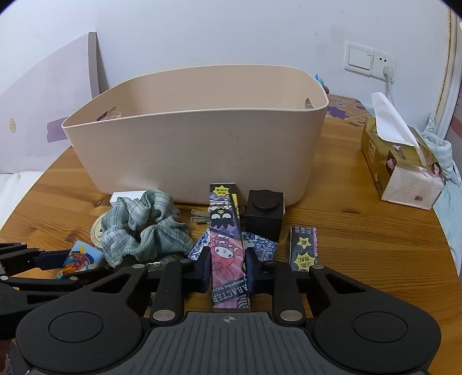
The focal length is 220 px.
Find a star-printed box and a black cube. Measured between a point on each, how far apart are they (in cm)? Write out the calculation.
Star-printed box: at (303, 248), depth ≈ 16.8 cm
Black cube: at (264, 213), depth ≈ 17.7 cm
Offset across the image ≈ 4.2 cm
Depth offset = 17.7 − 16.8 = 0.9 cm
Distance = √(offset across the image² + depth offset²) = √(4.2² + 0.9²) = 4.3 cm
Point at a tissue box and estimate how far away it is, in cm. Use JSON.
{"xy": [401, 167], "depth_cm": 18.6}
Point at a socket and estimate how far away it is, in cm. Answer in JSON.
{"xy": [383, 62], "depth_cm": 40.0}
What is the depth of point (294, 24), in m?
0.404
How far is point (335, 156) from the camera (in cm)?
29.4
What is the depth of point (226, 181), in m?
0.202
